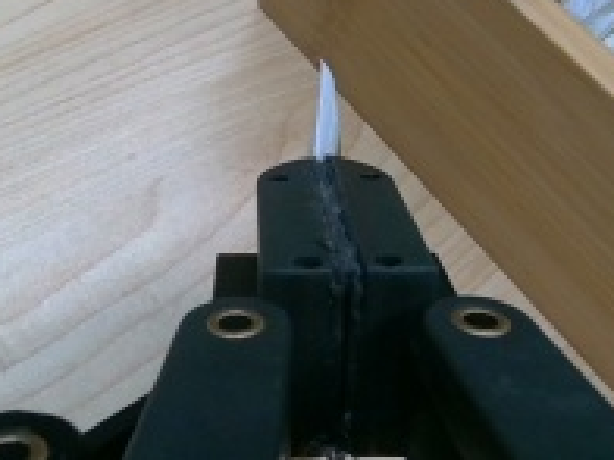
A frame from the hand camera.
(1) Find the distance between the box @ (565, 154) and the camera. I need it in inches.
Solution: 7.3
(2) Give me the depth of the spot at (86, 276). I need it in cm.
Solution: 18.8
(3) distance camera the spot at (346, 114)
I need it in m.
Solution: 0.241
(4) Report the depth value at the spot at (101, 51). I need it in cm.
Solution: 22.8
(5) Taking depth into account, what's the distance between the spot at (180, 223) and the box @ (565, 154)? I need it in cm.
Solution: 11.0
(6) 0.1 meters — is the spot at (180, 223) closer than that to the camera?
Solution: Nope.
